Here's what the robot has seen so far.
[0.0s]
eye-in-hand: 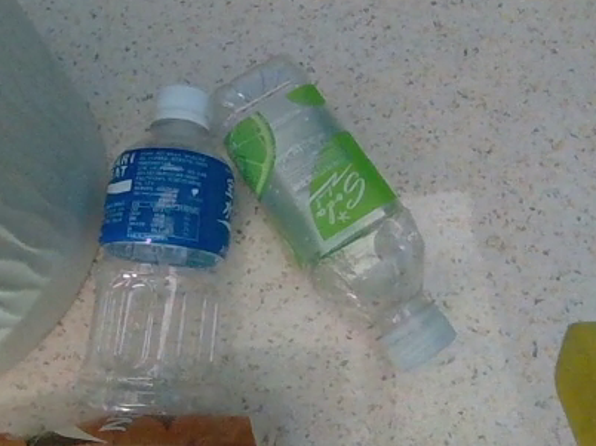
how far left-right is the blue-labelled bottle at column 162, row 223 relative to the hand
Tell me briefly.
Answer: I'd say 4.7 cm to the left.
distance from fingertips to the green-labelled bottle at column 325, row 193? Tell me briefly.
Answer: Around 17.6 cm, I'd say.
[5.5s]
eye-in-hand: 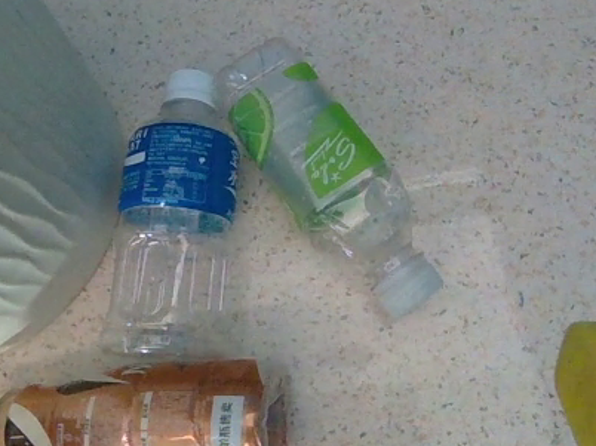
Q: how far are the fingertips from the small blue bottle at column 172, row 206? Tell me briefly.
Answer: I'd put it at 20.6 cm.
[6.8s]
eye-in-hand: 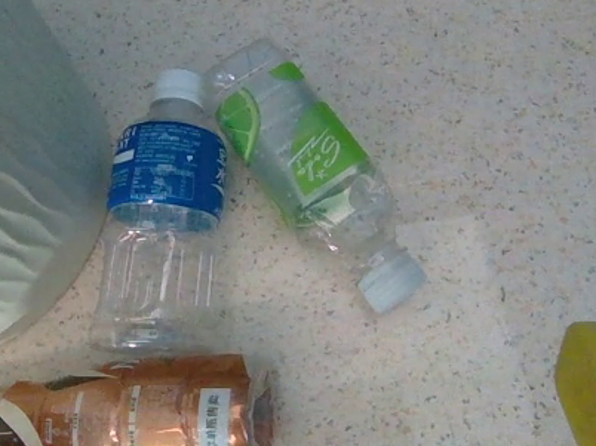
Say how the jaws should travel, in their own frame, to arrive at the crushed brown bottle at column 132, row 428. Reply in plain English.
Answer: To get to the crushed brown bottle at column 132, row 428: 5.9 cm to the left, 16.0 cm down and 10.6 cm forward.
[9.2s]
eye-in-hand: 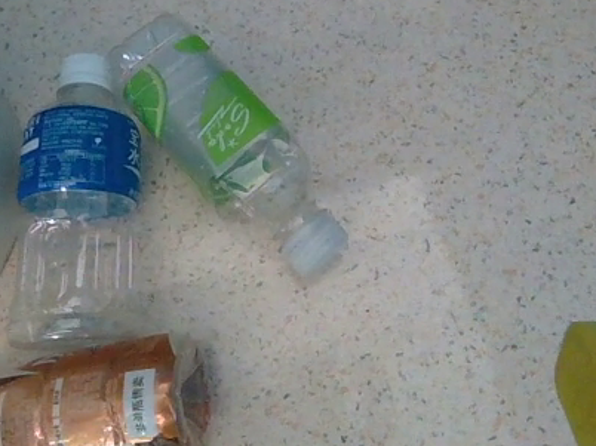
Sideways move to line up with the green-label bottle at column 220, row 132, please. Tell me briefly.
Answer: Probably 2.3 cm to the left.
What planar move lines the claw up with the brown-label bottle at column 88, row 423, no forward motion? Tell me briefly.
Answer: Roughly 7.5 cm to the left and 14.6 cm down.
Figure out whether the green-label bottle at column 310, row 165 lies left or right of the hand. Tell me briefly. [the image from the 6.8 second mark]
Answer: For the green-label bottle at column 310, row 165, it's right.
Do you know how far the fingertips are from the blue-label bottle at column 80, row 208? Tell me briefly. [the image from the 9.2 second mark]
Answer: Around 21.5 cm to the blue-label bottle at column 80, row 208.
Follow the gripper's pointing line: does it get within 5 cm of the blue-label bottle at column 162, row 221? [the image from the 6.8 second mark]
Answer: Nope.
